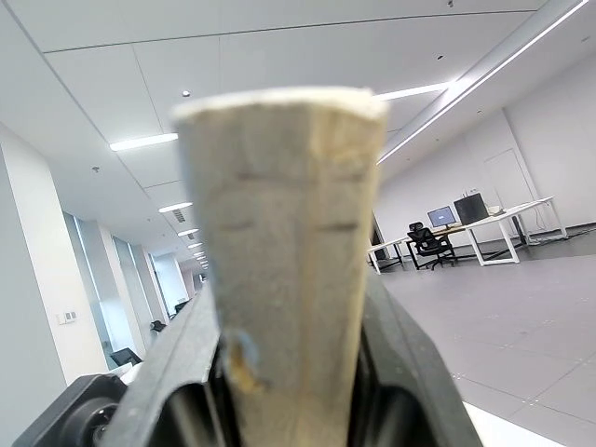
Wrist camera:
Question: Of the point at column 451, row 379 and the point at column 98, row 386, is the latter farther from the camera? Answer yes or no.
Answer: Yes

Question: What is the distance between the point at column 337, row 415 and the point at column 98, row 386, measured point to point, in cm? Answer in a sentence.
Answer: The distance is about 12.7 cm.

Question: The point at column 259, row 420 — depth, in cm? Tell me briefly.
Answer: 6.2 cm.

Question: What depth does the camera see the point at column 288, row 366 at, in cm? Answer in a sentence.
Answer: It's about 5.6 cm away.

Question: Report the point-to-point distance between the point at column 259, row 420 and the point at column 214, row 324. Report lengths in cm. Tell me briefly.
Answer: Close to 2.3 cm.

